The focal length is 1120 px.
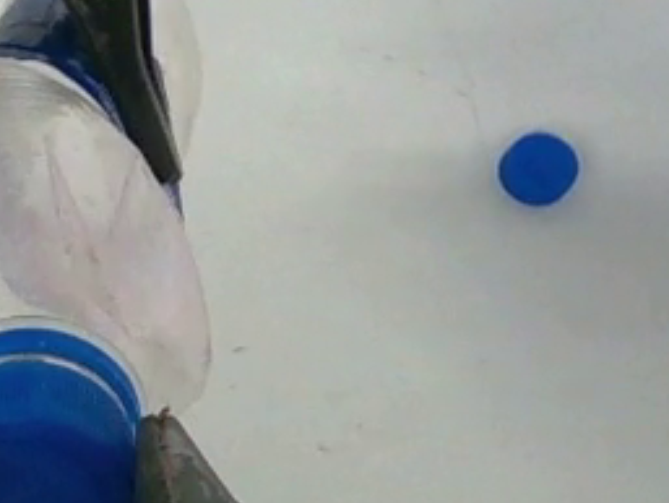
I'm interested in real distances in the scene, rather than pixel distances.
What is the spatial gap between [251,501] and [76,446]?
0.307 m

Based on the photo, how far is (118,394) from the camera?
14.6 cm

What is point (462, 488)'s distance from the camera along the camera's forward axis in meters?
0.452

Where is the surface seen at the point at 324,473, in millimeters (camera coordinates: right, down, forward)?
(-5, 85, 441)

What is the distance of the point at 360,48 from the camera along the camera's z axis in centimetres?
52.5

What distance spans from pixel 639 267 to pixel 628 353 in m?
0.039

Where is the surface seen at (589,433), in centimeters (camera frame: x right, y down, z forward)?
(9.5, 7.2, 47.4)

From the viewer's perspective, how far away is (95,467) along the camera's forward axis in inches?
5.24

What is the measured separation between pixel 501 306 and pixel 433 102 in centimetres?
9.7

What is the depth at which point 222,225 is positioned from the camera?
1.554 feet

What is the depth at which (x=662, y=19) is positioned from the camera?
0.567 m

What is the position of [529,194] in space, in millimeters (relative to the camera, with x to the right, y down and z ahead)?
(77, -23, 508)

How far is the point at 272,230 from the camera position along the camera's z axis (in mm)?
478

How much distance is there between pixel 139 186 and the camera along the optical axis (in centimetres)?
21.8

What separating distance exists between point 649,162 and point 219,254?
0.632ft

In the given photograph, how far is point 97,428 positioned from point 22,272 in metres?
0.040

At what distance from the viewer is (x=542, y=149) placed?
513mm
